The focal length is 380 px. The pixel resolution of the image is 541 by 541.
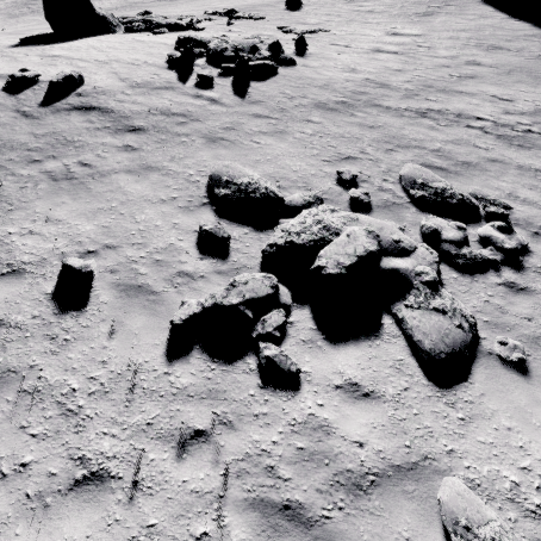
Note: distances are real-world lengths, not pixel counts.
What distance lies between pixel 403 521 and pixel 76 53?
18.6 meters

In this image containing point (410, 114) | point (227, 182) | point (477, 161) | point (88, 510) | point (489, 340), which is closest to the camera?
point (88, 510)

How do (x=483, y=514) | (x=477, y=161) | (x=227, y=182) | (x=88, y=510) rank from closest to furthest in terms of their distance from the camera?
(x=88, y=510)
(x=483, y=514)
(x=227, y=182)
(x=477, y=161)

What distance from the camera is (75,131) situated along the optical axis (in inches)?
405

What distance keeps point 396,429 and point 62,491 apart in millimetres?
4371

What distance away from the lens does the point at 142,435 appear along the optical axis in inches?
190

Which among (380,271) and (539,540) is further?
(380,271)

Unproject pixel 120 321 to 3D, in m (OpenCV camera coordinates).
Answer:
(-2.48, 0.84, 6.03)

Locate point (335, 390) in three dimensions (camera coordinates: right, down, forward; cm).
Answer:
(92, 176, 568)

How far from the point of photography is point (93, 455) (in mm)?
4566

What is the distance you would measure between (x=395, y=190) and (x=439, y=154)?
2598 millimetres

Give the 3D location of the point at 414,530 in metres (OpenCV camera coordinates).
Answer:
(1.63, 3.02, 4.55)

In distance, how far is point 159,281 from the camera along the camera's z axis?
670 centimetres

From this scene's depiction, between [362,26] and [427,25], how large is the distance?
3.24 metres

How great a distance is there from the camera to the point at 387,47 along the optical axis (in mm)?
18415

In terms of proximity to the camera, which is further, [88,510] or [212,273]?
[212,273]

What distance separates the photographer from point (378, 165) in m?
10.6

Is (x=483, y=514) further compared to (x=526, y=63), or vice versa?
(x=526, y=63)

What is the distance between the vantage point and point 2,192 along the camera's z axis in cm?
824

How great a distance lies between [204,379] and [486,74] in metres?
16.8

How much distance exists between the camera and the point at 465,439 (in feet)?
18.0

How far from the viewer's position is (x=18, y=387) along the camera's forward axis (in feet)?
16.5

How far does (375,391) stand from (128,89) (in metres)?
12.2
